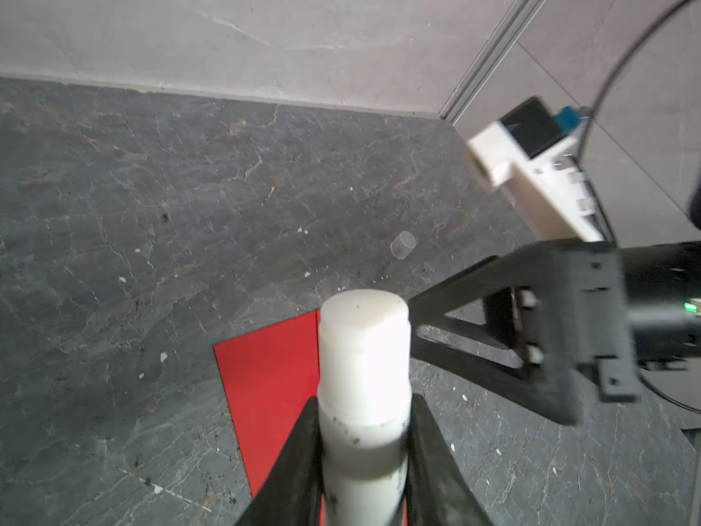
| farther target (the small translucent cap at (403, 244), the white glue-stick tube at (362, 360)) | the small translucent cap |
| the point at (316, 227) depth estimate | 35 centimeters |
| the white glue-stick tube at (362, 360)–the small translucent cap at (403, 244) distance | 31 centimeters |
| sensor-to-point at (585, 347) distance | 12 centimeters |
